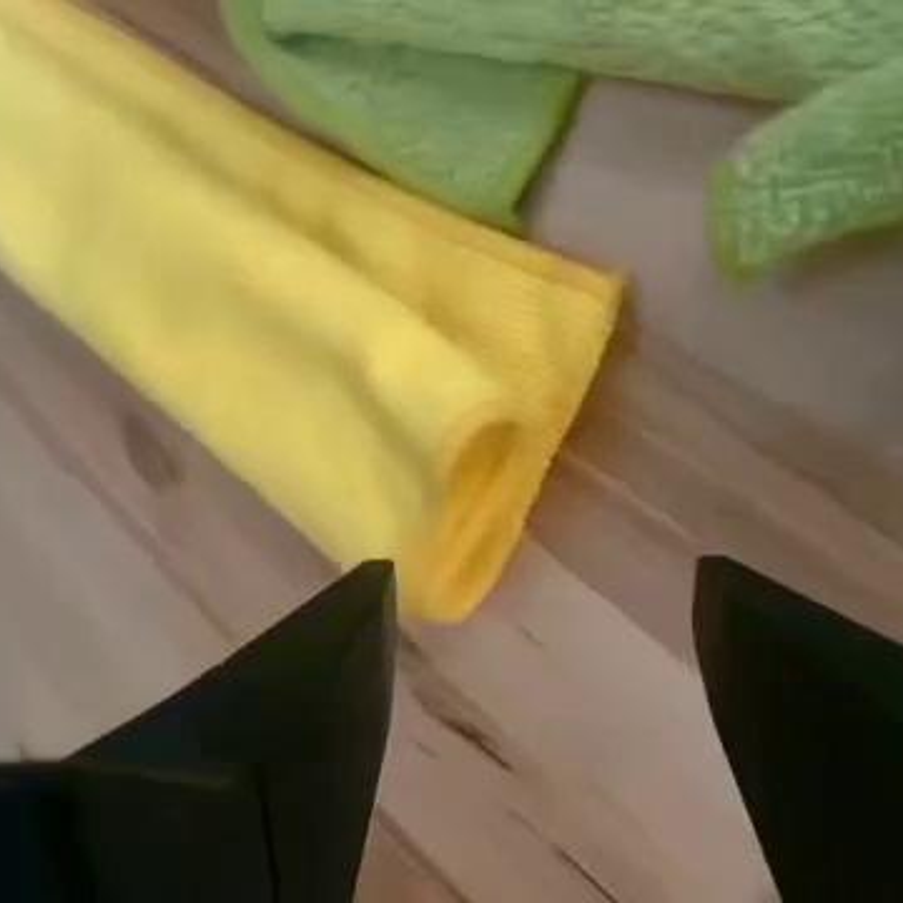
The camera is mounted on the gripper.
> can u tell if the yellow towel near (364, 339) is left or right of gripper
Left
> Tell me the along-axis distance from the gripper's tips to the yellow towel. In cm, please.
7.1 centimetres
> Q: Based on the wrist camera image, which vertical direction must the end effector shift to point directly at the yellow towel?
Up
